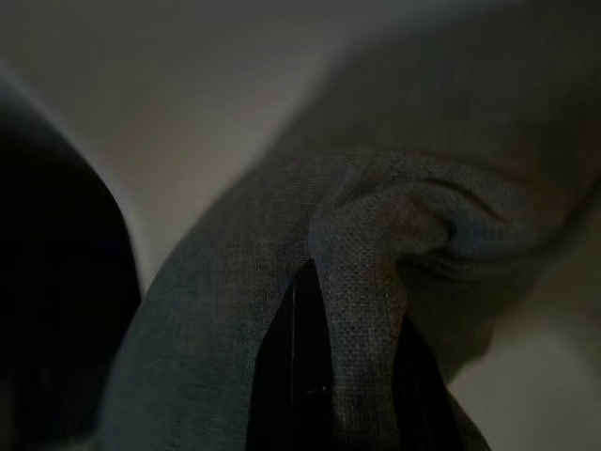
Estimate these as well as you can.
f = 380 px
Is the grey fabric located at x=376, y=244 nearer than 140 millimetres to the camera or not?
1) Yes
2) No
1
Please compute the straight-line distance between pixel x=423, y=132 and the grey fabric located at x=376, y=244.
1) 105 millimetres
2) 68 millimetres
2
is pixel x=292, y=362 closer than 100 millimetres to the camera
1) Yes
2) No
1
